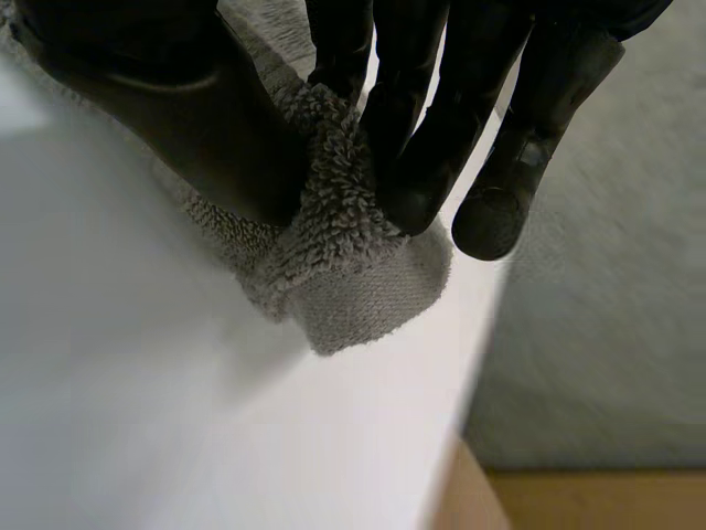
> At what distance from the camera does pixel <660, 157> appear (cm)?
53.0 centimetres
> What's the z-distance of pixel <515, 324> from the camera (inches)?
28.5 inches
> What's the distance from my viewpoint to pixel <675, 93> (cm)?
49.5 centimetres
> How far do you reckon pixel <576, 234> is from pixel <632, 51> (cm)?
23.8 centimetres
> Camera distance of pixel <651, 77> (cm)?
49.8 centimetres
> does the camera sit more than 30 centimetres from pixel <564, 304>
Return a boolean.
true
